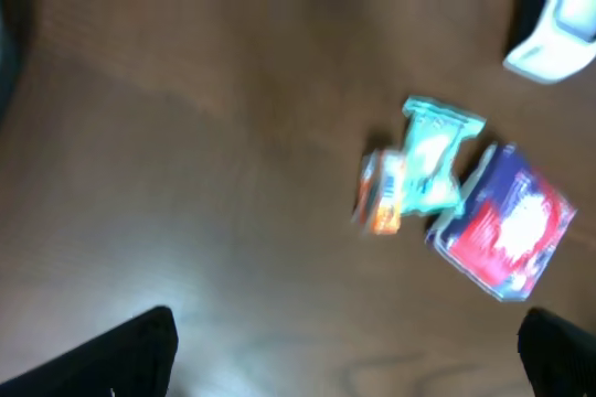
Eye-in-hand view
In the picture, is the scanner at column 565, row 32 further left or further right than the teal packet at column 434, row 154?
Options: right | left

right

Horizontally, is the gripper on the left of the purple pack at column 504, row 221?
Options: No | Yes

Yes

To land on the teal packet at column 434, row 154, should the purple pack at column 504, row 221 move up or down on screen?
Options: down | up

up

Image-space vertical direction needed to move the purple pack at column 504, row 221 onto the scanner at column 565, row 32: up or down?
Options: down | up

up

